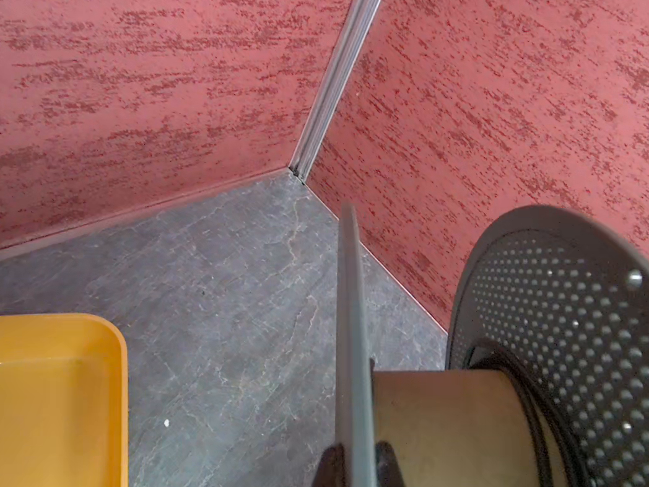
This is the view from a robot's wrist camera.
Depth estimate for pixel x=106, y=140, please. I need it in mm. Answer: About 569 mm.
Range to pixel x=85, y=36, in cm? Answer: About 45.7 cm.
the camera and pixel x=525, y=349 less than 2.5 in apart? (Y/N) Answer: N.
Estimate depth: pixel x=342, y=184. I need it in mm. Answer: About 895 mm.
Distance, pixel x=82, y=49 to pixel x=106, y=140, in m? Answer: About 0.127 m.
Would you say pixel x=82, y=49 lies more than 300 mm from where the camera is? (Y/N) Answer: Y.
